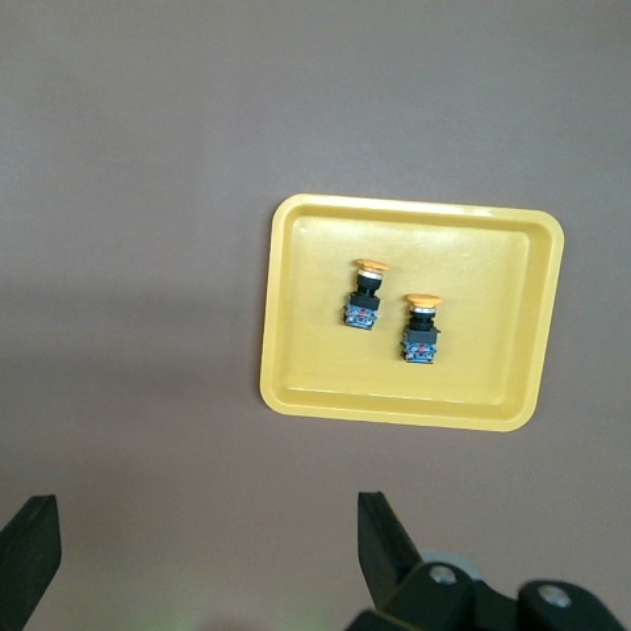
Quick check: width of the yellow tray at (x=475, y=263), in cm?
33.7

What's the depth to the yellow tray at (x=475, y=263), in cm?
61.0

